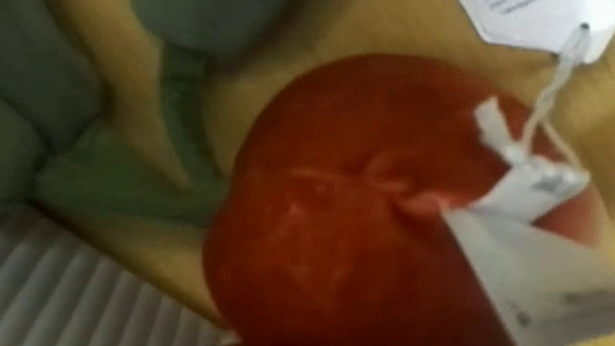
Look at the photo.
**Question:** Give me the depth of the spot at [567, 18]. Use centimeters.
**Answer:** ~15.7 centimeters

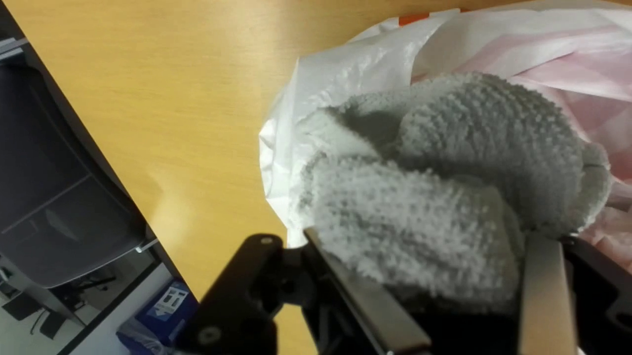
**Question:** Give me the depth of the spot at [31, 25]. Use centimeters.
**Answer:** ~56.4 centimeters

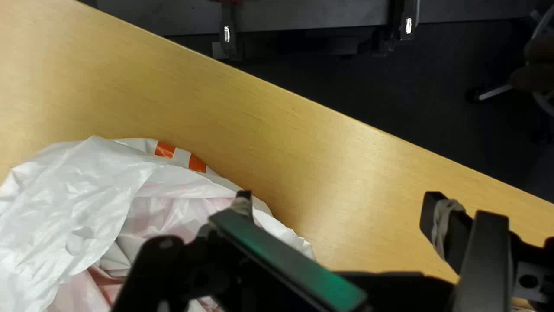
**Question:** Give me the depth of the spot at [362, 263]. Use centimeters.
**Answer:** ~46.8 centimeters

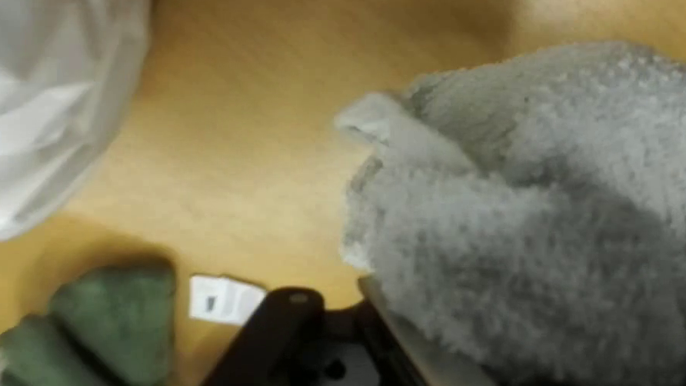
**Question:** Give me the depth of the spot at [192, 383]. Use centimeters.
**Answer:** ~37.3 centimeters

